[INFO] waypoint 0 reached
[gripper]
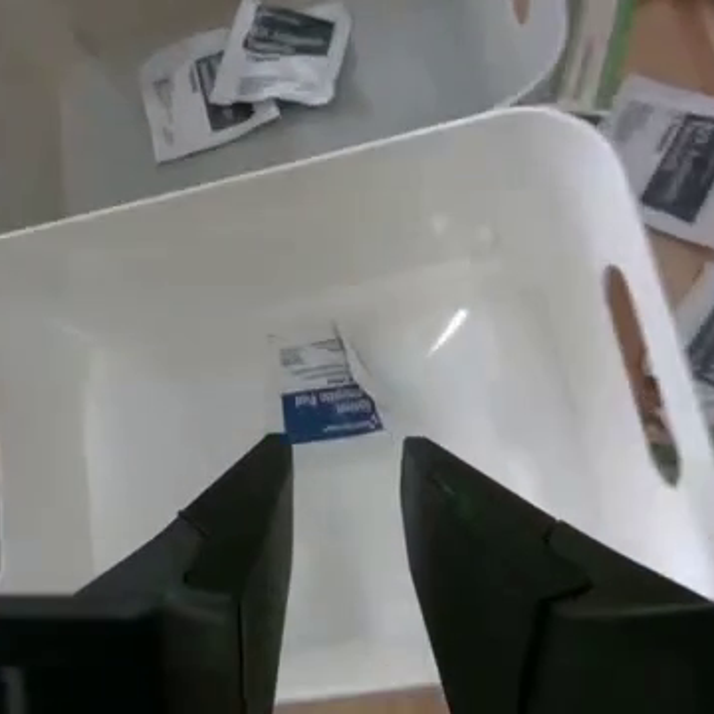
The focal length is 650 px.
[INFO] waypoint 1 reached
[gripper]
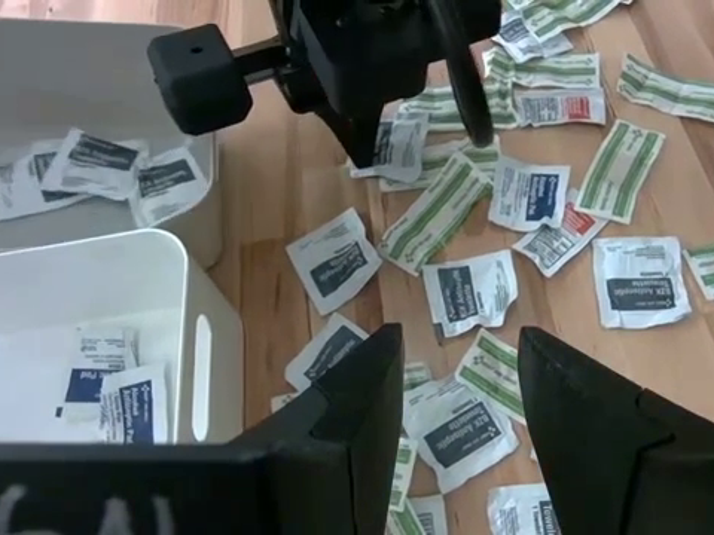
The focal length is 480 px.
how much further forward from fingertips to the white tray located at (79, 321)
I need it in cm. 16.8 centimeters
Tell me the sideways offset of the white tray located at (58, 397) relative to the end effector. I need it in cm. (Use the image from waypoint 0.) left: 10.0 centimeters
